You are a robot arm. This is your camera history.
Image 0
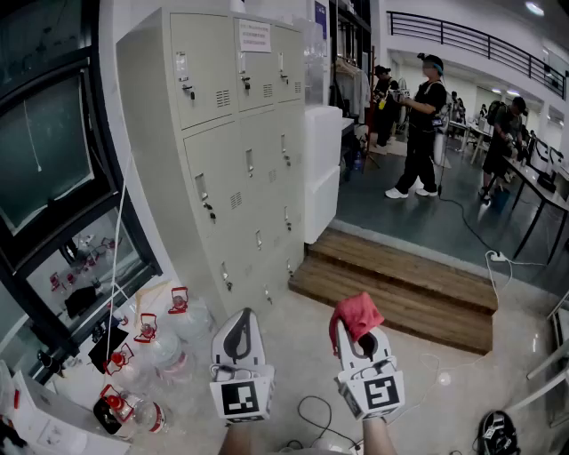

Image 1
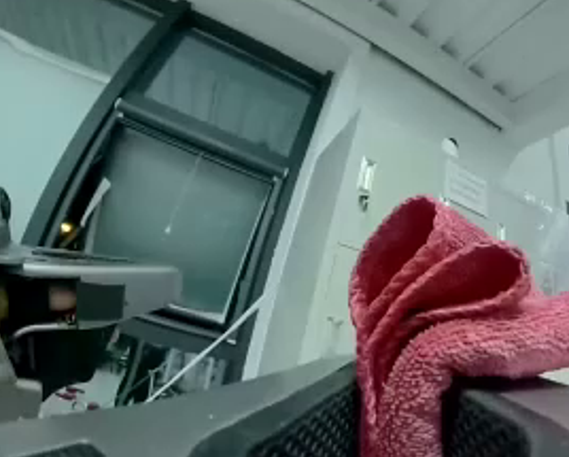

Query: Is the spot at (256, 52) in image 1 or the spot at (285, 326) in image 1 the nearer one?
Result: the spot at (285, 326) in image 1
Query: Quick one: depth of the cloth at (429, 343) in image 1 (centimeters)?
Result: roughly 7 cm
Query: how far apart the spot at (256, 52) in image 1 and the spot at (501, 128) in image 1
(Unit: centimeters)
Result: roughly 169 cm
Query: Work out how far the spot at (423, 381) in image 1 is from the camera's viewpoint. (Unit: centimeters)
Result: roughly 7 cm
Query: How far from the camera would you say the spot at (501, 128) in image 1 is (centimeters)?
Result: roughly 176 cm
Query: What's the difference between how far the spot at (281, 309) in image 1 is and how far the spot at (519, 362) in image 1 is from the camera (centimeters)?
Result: roughly 96 cm
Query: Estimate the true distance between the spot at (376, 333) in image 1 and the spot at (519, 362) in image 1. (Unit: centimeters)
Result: roughly 4 cm
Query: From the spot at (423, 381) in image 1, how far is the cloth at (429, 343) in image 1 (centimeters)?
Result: roughly 1 cm
